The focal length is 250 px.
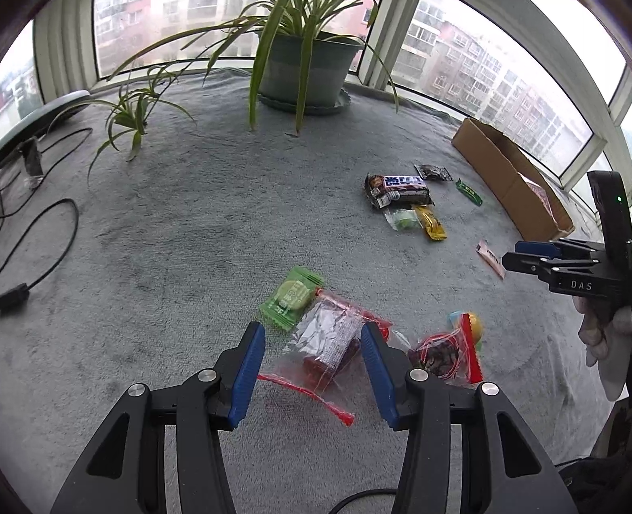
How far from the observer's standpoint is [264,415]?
122mm

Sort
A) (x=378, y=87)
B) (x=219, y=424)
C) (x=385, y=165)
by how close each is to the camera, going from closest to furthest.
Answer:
1. (x=219, y=424)
2. (x=385, y=165)
3. (x=378, y=87)

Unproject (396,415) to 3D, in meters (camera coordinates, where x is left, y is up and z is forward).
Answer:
(-0.025, -0.049, 0.063)

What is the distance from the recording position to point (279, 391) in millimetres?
132

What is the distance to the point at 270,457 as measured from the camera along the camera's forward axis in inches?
4.23

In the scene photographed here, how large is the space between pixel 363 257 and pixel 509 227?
0.870 feet

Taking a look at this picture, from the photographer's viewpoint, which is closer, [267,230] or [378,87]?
[267,230]

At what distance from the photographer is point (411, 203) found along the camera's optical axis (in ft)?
0.781

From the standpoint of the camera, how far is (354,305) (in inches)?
6.80

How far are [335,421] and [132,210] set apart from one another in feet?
0.755

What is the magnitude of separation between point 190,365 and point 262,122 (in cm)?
28.1

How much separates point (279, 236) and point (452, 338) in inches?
5.76

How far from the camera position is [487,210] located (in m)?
0.285

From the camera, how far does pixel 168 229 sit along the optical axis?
173 mm

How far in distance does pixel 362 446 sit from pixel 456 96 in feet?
2.243

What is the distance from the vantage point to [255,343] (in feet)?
0.314

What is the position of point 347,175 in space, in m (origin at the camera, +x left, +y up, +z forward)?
(-0.033, 0.085, 0.248)

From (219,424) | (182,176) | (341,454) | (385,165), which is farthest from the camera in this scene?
(385,165)

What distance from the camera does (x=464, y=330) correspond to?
0.507 ft

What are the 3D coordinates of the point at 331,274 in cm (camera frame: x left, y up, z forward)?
(-1.1, -1.3, 18.2)

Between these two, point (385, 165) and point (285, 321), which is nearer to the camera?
point (285, 321)

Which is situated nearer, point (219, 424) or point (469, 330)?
point (219, 424)

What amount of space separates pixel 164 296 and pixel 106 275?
6.0cm
